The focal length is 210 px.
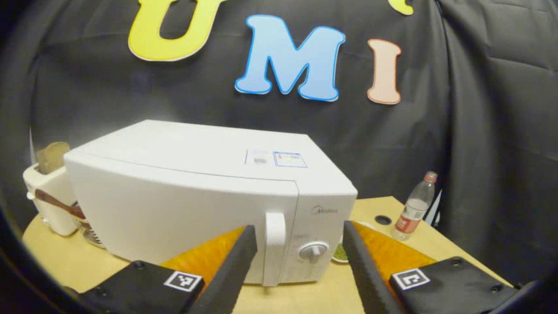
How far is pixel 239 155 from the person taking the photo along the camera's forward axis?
0.328 m

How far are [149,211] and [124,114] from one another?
52.3 cm

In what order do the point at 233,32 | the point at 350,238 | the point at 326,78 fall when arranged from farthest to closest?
the point at 326,78 > the point at 233,32 > the point at 350,238

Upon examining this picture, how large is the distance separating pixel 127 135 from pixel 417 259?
462 millimetres

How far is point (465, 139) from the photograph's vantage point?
62.4 centimetres

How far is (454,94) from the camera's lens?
664 millimetres

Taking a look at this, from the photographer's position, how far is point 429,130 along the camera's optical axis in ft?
2.507

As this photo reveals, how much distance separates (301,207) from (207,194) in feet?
0.370

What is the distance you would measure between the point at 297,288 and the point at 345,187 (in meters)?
0.278

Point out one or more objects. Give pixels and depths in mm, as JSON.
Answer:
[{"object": "microwave", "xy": [194, 196], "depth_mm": 230}]

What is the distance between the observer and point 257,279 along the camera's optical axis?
31.2 cm

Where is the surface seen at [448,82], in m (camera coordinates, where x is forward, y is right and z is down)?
(0.702, 0.826, -0.389)

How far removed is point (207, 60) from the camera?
580mm

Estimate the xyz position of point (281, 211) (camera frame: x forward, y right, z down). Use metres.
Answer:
(0.247, 0.003, 0.076)

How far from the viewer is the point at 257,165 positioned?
0.294 metres

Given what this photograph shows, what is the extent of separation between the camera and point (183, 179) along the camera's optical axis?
23.1 cm

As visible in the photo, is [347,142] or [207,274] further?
[347,142]

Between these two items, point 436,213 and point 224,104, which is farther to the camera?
point 436,213
